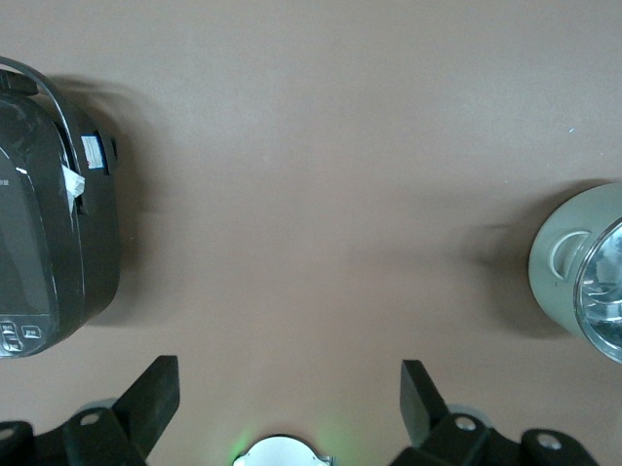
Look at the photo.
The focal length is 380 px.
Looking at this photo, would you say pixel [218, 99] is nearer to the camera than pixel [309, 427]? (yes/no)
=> yes
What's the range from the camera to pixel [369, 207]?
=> approximately 0.612 m
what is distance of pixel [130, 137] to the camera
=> approximately 0.603 m
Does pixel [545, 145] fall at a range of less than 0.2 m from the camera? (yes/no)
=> no
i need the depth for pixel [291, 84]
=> approximately 0.577 m
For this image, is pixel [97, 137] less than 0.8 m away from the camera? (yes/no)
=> yes
